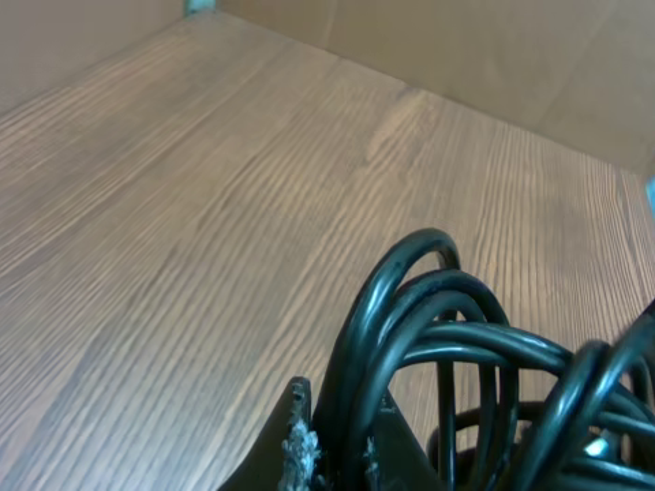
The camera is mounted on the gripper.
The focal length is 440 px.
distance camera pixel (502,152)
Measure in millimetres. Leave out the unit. 670
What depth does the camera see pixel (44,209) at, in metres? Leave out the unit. 0.425
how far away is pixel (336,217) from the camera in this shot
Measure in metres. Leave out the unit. 0.499
